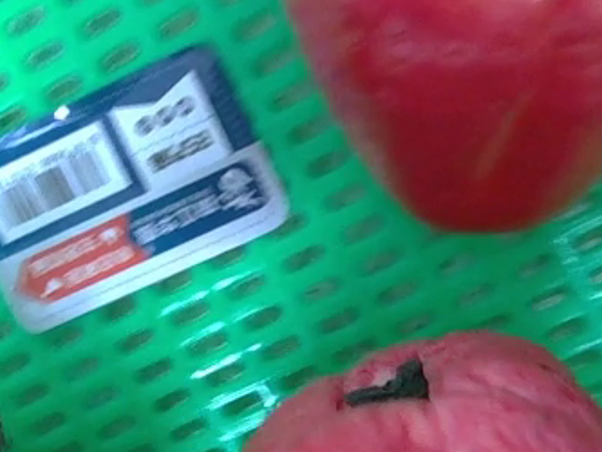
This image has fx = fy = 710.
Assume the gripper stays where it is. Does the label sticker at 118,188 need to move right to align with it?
Yes.

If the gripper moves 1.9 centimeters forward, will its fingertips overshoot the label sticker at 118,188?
No.

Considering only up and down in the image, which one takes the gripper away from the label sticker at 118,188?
down

